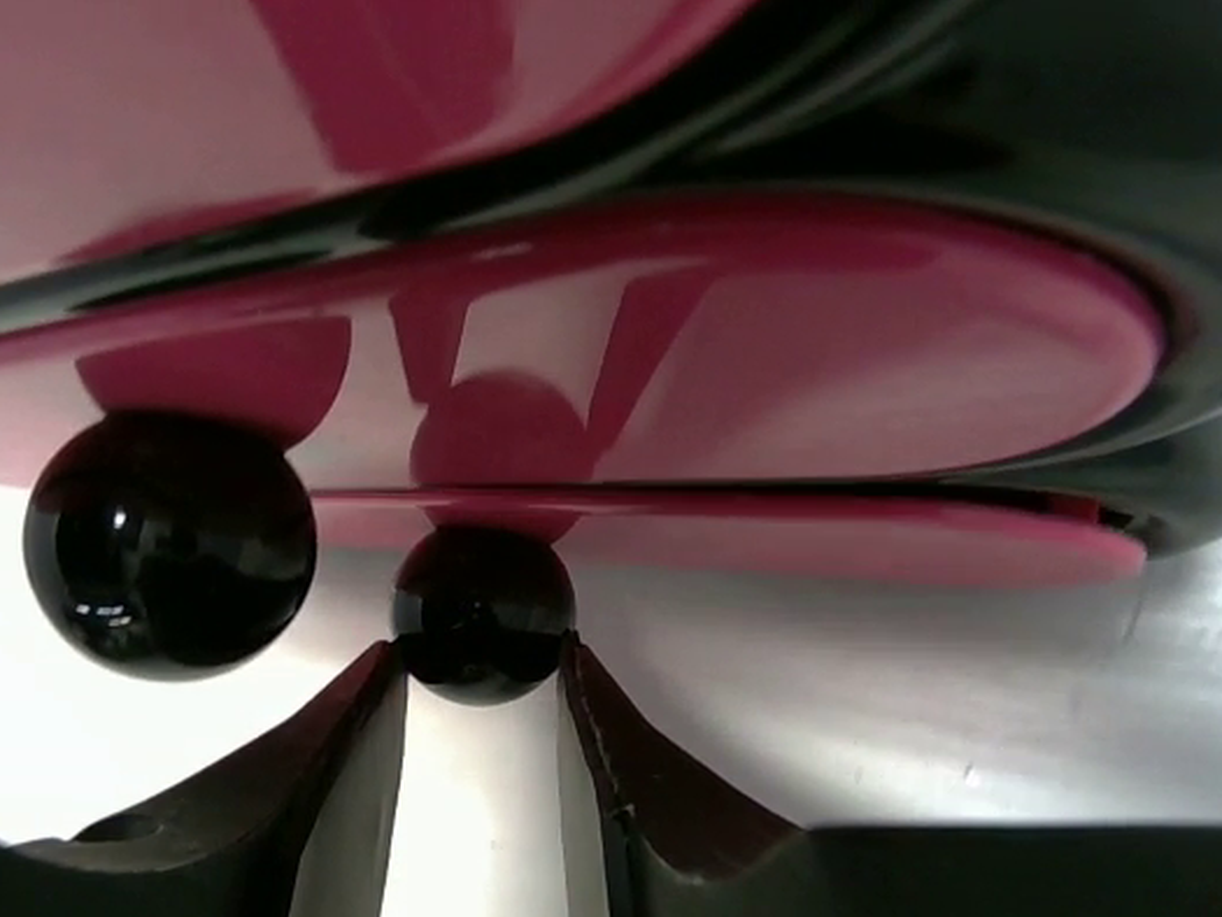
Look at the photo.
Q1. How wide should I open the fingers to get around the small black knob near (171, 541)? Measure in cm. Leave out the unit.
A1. 2.9

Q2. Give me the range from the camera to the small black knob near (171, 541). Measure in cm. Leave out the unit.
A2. 8.9

